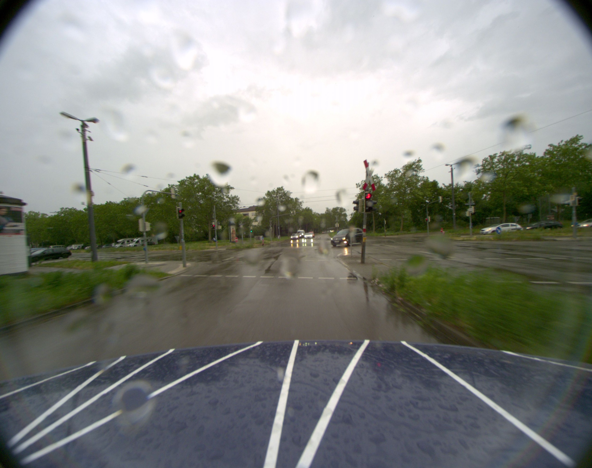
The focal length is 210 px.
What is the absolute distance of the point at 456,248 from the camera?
13.7m

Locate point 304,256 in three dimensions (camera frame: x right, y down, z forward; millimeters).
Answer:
(466, 1330, 13397)

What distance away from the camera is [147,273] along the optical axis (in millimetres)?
7705

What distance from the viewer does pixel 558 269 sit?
22.7 feet

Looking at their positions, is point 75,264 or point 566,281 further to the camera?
point 75,264

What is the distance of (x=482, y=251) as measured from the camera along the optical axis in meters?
11.4

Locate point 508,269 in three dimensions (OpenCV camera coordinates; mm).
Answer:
(7465, 1156, 7359)

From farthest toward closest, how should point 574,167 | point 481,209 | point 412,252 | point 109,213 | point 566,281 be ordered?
point 109,213
point 481,209
point 574,167
point 412,252
point 566,281

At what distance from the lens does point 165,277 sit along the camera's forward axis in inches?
328

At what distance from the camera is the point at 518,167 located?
30874 mm

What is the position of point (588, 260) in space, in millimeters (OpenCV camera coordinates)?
(11115, 928, 7917)

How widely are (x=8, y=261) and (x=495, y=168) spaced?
53.4m

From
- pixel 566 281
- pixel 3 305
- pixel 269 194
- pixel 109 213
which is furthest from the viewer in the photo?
pixel 109 213

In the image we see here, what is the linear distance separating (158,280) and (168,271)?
3.27m

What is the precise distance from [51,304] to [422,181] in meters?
46.7

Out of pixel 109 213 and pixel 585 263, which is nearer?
pixel 585 263

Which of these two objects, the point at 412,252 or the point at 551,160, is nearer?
the point at 412,252

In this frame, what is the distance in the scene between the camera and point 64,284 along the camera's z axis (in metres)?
6.20

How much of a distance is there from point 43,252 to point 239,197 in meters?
31.9

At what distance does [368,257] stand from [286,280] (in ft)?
20.1

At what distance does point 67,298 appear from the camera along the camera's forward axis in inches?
189

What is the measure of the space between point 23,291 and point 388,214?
60.5 meters

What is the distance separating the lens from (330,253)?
46.5 feet
